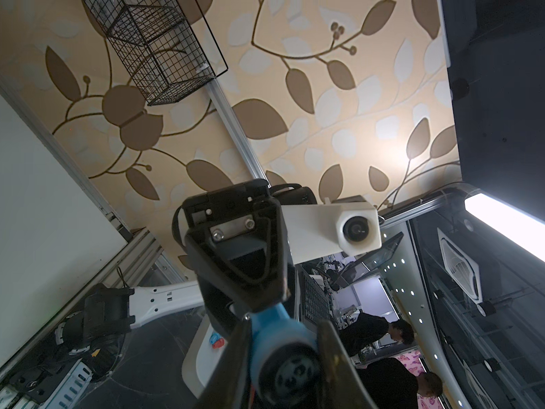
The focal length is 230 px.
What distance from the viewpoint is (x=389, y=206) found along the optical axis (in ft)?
2.181

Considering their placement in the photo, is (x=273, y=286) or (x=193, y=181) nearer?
(x=273, y=286)

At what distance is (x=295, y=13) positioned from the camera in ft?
1.624

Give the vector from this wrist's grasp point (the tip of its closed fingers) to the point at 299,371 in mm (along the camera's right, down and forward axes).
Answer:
(3, -5, -29)

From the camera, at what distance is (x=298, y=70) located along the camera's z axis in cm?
53.8

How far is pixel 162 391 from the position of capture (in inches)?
22.91

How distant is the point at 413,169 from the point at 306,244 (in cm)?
57.4

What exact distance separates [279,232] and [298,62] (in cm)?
51.8

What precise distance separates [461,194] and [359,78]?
1.270 feet

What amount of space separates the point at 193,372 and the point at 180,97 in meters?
0.657

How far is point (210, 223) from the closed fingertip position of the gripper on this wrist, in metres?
0.090

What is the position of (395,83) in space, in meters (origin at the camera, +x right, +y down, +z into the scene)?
(0.298, -0.274, 0.534)

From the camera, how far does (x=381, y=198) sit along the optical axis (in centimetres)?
65.5

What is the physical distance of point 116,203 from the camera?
716 millimetres

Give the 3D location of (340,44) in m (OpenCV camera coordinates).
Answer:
(0.157, -0.342, 0.511)

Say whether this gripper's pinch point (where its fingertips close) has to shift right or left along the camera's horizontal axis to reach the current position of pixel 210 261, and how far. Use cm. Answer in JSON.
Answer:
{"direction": "left", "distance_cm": 3.9}

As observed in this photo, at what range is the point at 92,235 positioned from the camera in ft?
1.898

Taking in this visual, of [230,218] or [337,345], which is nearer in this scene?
[337,345]

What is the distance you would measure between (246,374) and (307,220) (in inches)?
5.18

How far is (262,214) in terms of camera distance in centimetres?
16.0

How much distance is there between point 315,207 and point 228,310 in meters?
0.095

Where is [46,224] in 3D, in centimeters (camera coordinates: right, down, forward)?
(-46.9, 3.8, 50.3)

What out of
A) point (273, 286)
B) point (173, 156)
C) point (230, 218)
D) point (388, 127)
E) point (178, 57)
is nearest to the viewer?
point (273, 286)

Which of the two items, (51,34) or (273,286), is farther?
(51,34)

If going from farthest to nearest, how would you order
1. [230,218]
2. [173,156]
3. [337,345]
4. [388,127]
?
[173,156] → [388,127] → [230,218] → [337,345]

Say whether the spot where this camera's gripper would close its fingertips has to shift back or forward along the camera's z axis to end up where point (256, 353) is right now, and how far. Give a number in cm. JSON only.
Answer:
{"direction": "back", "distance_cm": 2.6}

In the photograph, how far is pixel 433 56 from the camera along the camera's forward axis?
0.507m
